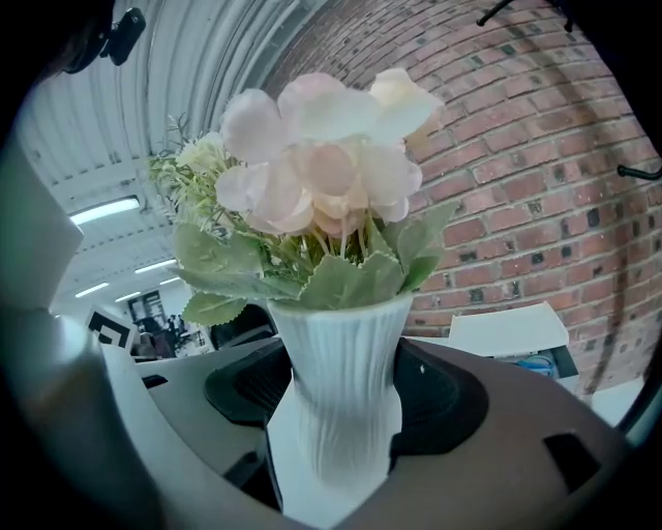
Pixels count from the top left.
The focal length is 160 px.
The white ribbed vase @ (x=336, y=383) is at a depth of 6.2 centimeters.
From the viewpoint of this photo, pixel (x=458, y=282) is 35.2 centimeters away.
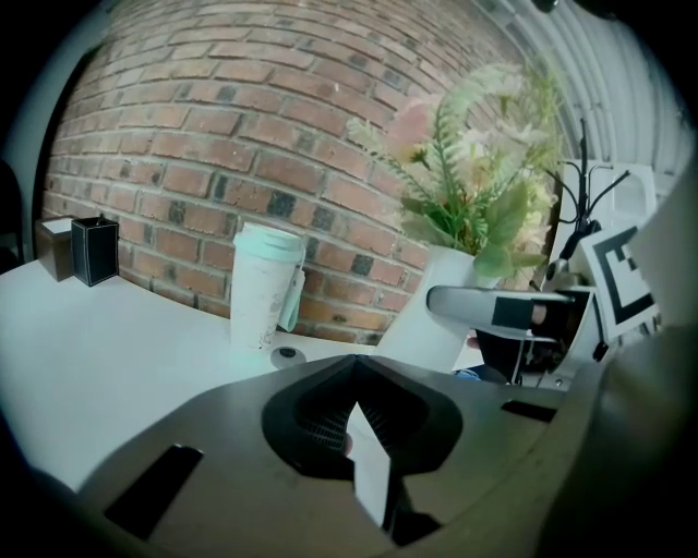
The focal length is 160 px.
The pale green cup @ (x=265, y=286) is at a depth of 18.6 centimeters.
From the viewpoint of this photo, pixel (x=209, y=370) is 16.6 centimeters away.
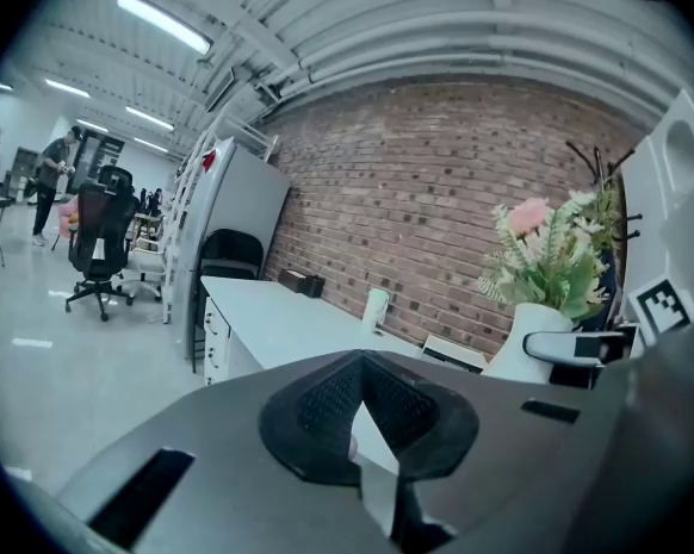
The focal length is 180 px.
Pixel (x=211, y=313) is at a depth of 72.2 centimeters.
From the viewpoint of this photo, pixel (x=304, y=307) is 87.8 centimeters away.
